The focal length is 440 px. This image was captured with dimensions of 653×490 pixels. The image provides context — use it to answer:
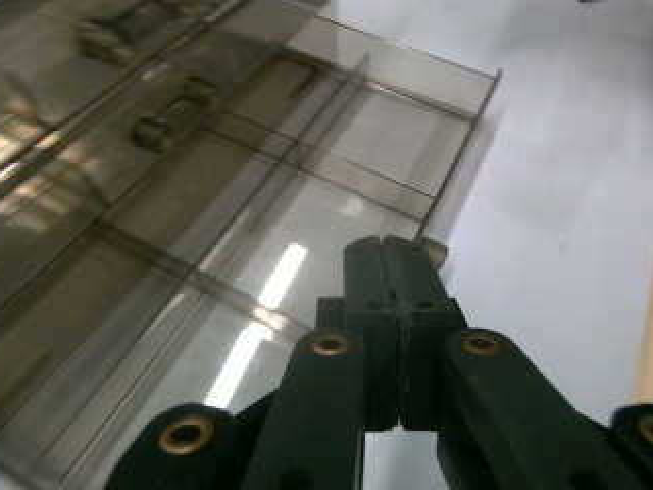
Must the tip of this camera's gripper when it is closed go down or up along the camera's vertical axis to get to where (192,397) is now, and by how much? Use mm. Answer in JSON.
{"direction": "down", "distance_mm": 44}

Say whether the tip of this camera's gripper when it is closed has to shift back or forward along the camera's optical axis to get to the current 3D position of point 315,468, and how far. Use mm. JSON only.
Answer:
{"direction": "back", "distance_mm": 72}

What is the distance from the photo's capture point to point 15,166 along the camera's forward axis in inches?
4.56

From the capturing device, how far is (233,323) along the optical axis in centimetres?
16.6

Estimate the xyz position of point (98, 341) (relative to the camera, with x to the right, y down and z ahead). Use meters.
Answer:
(-0.082, 0.035, 0.162)

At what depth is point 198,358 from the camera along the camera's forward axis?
159mm

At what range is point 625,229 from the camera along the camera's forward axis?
19.1cm

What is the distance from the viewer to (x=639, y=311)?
0.170 meters

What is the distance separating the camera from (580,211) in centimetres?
19.6

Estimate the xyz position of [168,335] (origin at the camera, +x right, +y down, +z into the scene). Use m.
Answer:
(-0.058, 0.033, 0.163)

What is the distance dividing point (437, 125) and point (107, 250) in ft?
0.539

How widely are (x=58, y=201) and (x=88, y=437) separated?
7.7 cm

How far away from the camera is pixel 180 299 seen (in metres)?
0.171

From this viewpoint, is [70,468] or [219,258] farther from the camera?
[219,258]

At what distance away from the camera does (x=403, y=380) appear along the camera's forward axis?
0.066 m

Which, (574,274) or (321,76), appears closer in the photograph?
(574,274)

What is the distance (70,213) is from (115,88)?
40 millimetres

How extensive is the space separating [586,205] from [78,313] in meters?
0.217

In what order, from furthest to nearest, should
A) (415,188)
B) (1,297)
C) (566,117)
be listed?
(566,117), (415,188), (1,297)

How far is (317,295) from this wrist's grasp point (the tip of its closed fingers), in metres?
0.063

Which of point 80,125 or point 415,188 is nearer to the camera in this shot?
point 80,125

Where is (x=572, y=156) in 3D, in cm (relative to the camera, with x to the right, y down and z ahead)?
(12.1, -4.4, 21.4)

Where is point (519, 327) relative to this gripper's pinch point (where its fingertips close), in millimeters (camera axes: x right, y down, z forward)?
(61, 24, 53)

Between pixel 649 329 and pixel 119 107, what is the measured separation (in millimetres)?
204

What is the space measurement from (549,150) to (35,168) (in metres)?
0.214

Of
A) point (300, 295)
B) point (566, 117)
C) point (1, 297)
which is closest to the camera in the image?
point (1, 297)

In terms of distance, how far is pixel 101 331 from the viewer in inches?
6.46
